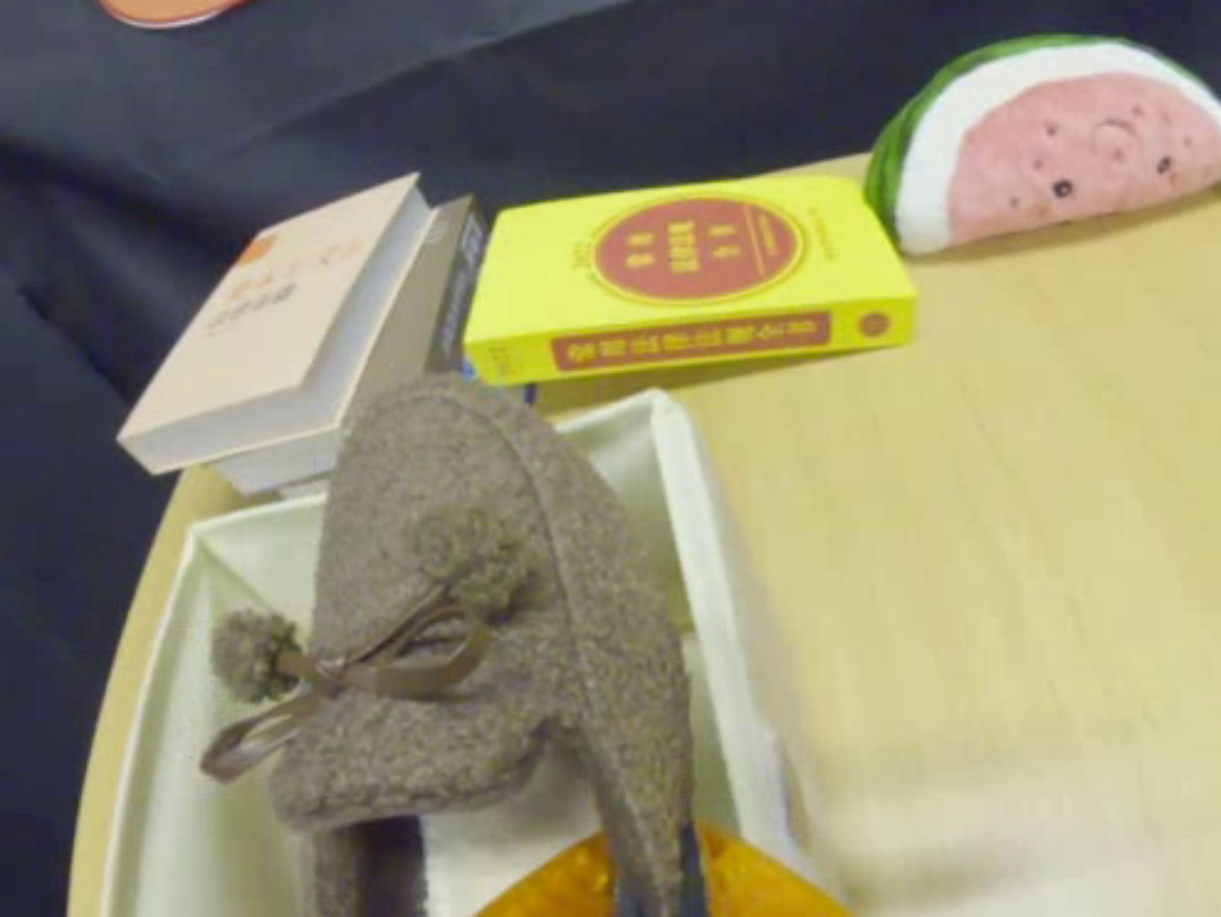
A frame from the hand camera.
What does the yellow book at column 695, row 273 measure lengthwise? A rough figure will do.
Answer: Best guess, 0.26 m.
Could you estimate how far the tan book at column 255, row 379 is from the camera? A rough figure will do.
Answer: It's roughly 0.40 m from the lens.
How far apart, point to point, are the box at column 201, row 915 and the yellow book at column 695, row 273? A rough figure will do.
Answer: It comes to 0.44 m.
